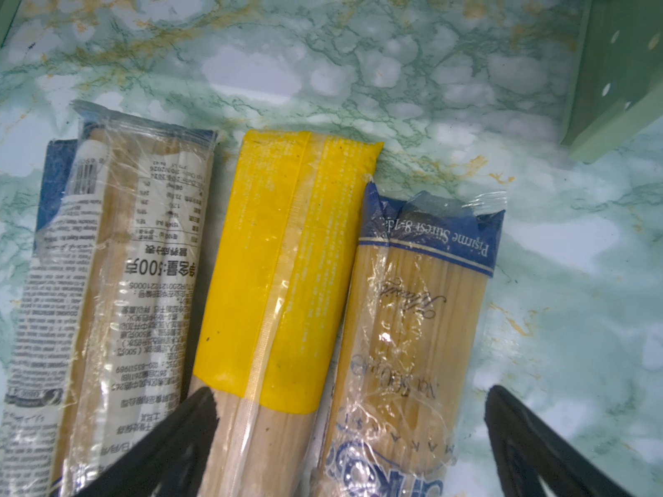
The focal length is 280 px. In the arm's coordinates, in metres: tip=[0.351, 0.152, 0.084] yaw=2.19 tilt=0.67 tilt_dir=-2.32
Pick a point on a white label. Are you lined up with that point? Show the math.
White label: pixel (124, 280)
Spot straight below the gripper: (359, 369)
Gap right in the picture: about -0.120 m
Gap up in the picture: about 0.040 m
Picture right, in the arm's axes = (cos(yaw), sin(yaw)) = (cos(2.19), sin(2.19)) = (-0.580, 0.814)
Picture up, in the arm's axes = (-sin(yaw), cos(yaw)) = (-0.814, -0.580)
Move = gap right * picture right + gap up * picture up = -0.120 * (-0.580, 0.814) + 0.040 * (-0.814, -0.580) = (0.037, -0.121) m
New position = tip + move = (0.351, 0.152) + (0.037, -0.121) = (0.388, 0.031) m
Distance to move = sqrt(0.037^2 + (-0.121)^2) = 0.127 m
Lined up (within 0.02 m)? 0.127 >= 0.02, so no
